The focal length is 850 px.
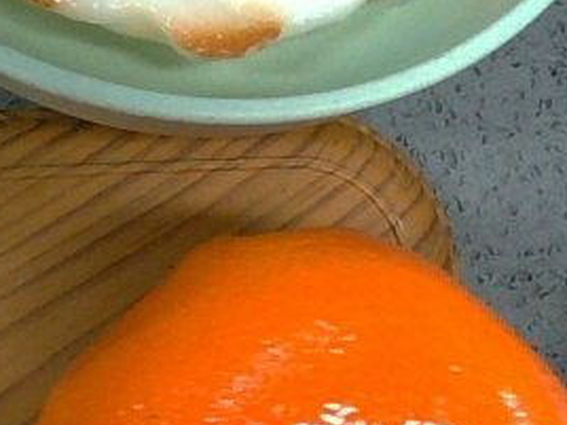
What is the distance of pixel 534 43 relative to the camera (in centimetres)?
19.2

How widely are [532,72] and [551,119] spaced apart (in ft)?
0.036

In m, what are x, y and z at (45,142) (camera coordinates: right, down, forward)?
(-0.040, -0.012, 0.144)

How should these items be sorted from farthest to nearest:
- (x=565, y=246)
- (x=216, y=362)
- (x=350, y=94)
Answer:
(x=565, y=246) > (x=350, y=94) > (x=216, y=362)

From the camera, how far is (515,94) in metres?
0.188

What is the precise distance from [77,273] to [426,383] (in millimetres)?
71

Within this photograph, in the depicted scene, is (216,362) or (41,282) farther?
(41,282)

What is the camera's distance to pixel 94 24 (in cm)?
13.3

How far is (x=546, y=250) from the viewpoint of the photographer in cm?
18.0

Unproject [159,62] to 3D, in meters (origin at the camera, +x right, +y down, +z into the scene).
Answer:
(-0.019, -0.023, 0.134)

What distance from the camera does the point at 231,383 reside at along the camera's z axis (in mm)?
87

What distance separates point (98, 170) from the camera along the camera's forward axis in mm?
145

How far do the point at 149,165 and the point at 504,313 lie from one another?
0.079 meters

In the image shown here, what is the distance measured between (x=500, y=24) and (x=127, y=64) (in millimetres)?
54

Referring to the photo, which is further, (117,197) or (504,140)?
(504,140)

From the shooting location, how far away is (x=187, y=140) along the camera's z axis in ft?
0.493

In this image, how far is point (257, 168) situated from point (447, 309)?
0.208 feet

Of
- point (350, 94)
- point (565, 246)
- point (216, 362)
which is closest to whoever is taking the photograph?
point (216, 362)

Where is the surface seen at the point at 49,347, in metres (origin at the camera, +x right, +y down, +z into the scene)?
(-0.039, 0.022, 0.136)

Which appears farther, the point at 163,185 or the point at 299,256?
the point at 163,185

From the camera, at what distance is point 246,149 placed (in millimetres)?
153

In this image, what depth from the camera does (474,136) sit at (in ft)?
0.599

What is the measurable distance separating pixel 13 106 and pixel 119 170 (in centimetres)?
2.8
